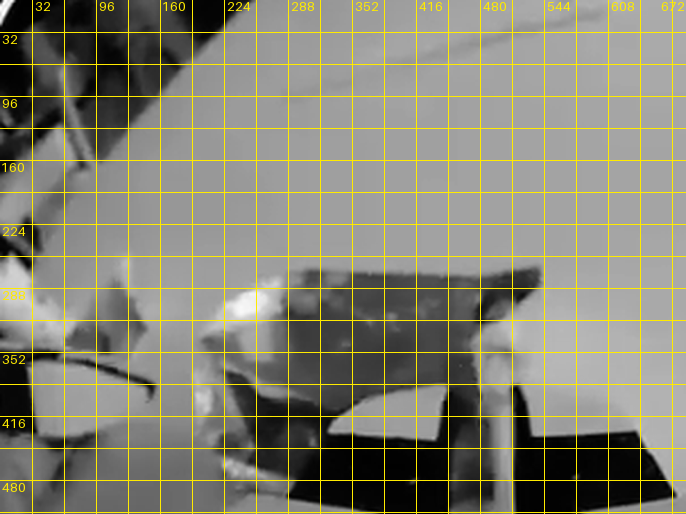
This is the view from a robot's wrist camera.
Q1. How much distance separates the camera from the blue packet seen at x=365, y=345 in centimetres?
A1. 18.6 centimetres

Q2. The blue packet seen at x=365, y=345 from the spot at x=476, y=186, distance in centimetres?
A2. 9.3 centimetres

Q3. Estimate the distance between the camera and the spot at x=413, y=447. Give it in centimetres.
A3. 8.1 centimetres

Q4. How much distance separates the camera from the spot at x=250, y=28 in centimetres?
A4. 77.6 centimetres

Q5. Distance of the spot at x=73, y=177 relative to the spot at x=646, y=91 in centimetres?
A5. 193.6 centimetres

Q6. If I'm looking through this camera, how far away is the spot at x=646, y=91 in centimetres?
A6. 19.0 centimetres

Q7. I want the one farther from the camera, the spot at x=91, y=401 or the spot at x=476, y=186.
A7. the spot at x=476, y=186

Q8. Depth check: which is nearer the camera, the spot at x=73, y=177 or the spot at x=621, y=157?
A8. the spot at x=621, y=157

